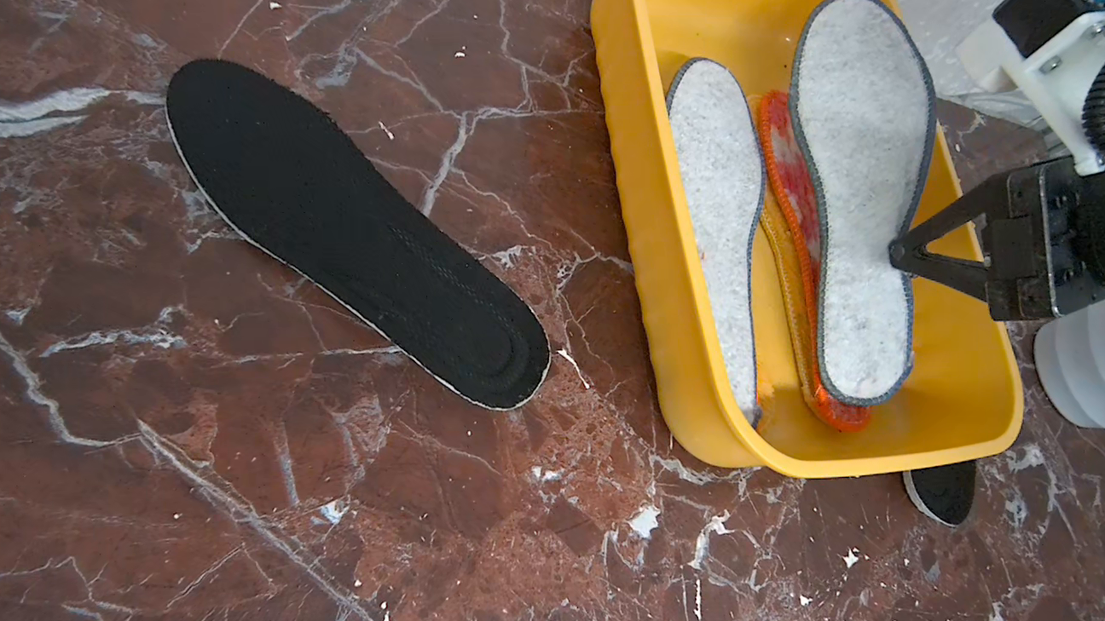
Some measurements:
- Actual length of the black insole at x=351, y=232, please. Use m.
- 0.237 m
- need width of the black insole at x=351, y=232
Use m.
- 0.067 m
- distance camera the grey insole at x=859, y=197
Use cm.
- 36.7 cm
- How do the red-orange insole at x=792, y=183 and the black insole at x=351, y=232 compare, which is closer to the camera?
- The black insole
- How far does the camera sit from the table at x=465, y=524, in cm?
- 28.9 cm
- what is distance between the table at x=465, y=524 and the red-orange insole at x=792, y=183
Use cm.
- 31.9 cm
